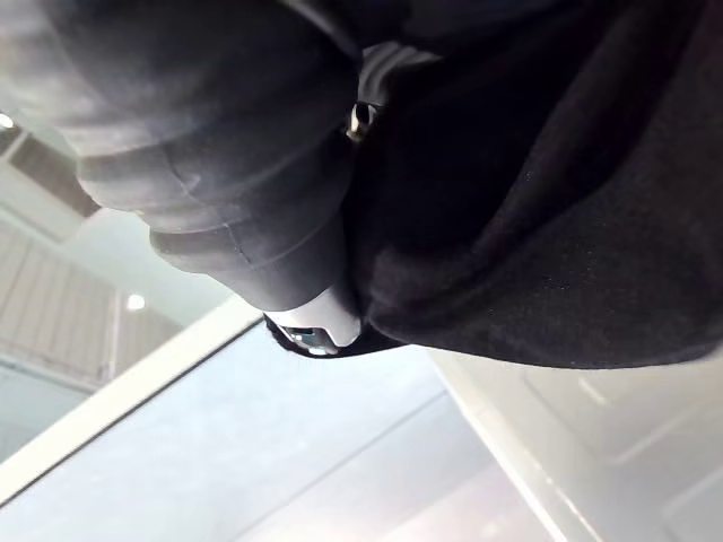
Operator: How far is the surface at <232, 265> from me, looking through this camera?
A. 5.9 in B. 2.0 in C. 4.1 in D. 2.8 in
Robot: D.
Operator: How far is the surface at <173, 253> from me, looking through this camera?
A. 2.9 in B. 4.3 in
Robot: A.
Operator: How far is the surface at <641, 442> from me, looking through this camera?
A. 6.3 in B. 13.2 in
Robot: B.
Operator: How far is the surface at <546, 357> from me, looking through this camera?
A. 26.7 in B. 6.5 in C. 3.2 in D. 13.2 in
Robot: C.
